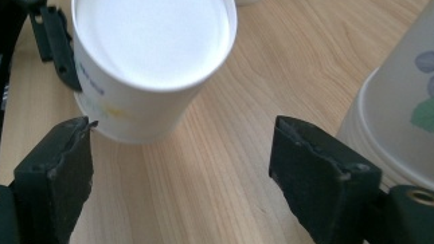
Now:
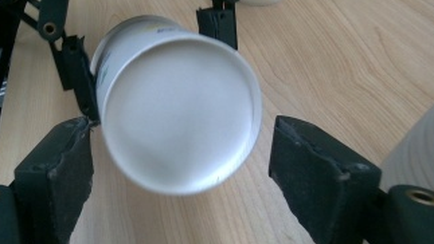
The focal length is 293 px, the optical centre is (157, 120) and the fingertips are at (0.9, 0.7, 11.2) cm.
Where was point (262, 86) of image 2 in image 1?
[241, 80]
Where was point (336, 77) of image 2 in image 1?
[307, 68]
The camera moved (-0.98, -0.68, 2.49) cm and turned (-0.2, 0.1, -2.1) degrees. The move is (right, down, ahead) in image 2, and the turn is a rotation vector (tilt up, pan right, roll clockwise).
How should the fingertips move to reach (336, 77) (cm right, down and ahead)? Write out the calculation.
In image 1: (307, 68)
Lens distortion: small
With the camera's turn undone = (307, 68) rotated by (0.2, -0.1, 2.1) degrees = (308, 73)
Shift in x = 308 - 336 = -28 px
Pixels from centre = 308 - 157 = 151 px
Depth = (focal length × move right - pixels from centre × move ahead) / shift = (293 × (-0.98) - 151 × 2.49) / (-28) = (-287.14 - 375.99) / (-28) = -663.13 / (-28) = 23.7 cm
Right of the camera = (x - centre x) × depth / focal length = (336 - 157) × 23.7 / 293 = 14.5 cm
Down from the camera = (y - centre y) × depth / focal length = (77 - 120) × 23.7 / 293 = -3.5 cm
From the fingertips = (right, down, depth) - fingertips = (14.5, -3.5, 23.7) - (0.9, 0.7, 11.2) = (13.6, -4.2, 12.5) cm
Is that point where the fingertips would close? no
